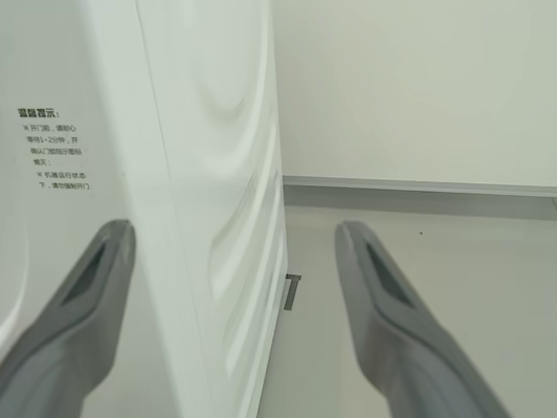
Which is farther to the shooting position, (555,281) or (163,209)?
(555,281)

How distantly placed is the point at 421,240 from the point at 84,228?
771mm

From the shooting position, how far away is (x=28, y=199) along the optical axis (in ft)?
0.87

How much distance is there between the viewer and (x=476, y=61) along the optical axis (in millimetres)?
832

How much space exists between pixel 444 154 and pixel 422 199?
0.545ft

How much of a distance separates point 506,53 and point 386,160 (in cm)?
24.1

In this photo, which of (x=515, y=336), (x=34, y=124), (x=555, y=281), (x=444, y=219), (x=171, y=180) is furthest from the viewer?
(x=444, y=219)

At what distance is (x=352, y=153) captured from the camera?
3.089 ft

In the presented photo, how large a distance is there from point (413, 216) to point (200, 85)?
724mm

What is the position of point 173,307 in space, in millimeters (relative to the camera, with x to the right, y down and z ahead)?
(-70, 63, 324)

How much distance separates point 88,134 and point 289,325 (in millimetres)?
586

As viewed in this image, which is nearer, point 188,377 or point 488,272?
point 188,377

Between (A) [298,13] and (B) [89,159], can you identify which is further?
(A) [298,13]

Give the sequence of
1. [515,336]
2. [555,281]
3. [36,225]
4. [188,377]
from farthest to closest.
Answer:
[555,281], [515,336], [188,377], [36,225]

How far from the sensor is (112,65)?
0.24 meters

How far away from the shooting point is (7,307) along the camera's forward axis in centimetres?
33.1

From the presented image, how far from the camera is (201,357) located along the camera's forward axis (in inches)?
15.38

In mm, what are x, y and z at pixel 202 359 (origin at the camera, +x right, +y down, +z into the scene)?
(-61, 117, 391)

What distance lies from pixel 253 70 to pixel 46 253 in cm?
35.5

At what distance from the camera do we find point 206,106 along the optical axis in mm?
390

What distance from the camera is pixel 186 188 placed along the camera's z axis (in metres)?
0.35

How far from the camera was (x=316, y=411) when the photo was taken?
649 mm

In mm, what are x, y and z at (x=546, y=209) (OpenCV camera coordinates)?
(491, -1, 1023)
